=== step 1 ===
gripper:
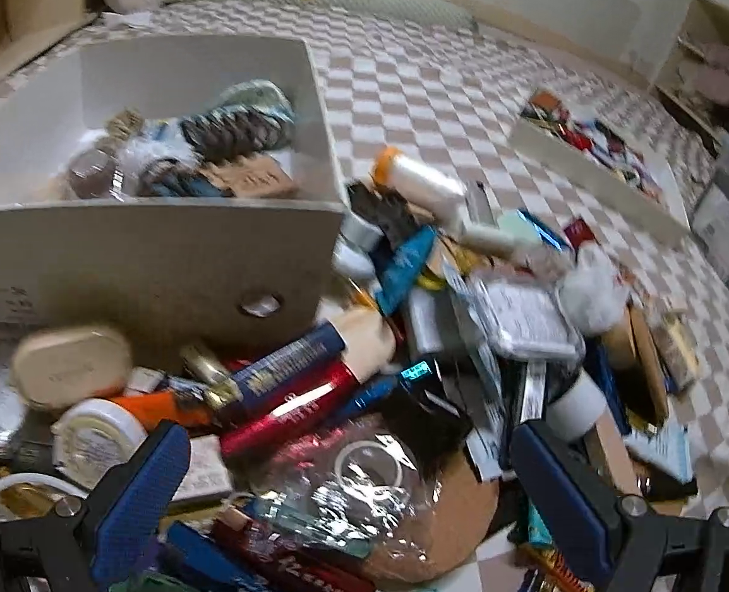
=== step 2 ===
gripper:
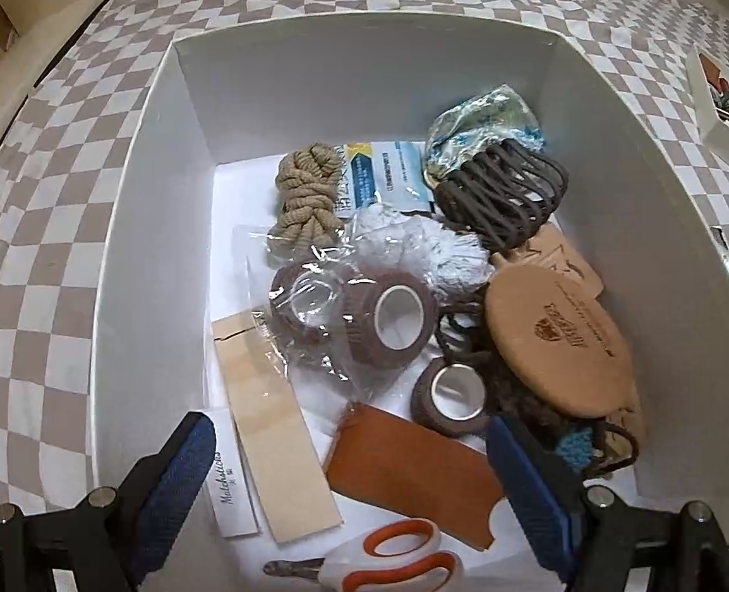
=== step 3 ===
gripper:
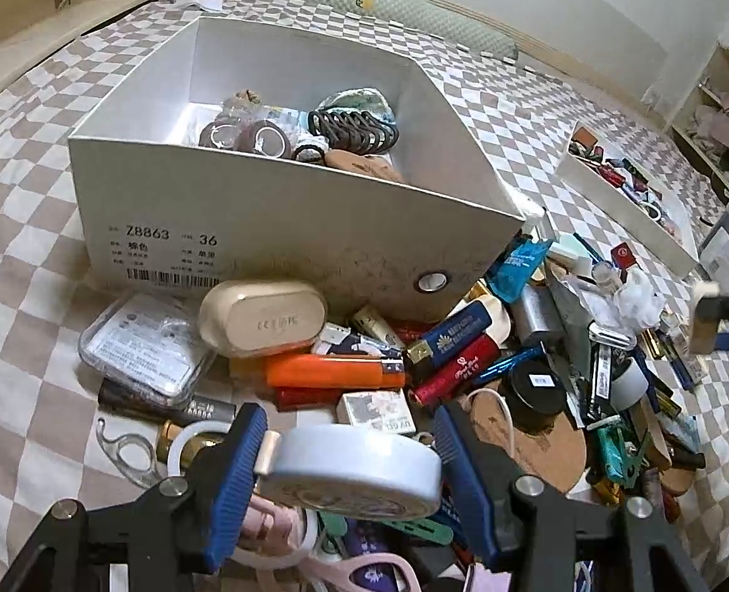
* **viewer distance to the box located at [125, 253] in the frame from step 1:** 152mm.
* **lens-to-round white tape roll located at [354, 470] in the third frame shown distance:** 86mm.
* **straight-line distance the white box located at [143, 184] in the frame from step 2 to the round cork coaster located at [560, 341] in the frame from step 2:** 207mm.
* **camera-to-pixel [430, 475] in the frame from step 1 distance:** 170mm.
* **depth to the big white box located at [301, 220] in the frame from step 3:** 201mm.
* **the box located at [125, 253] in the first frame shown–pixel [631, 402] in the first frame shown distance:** 354mm.
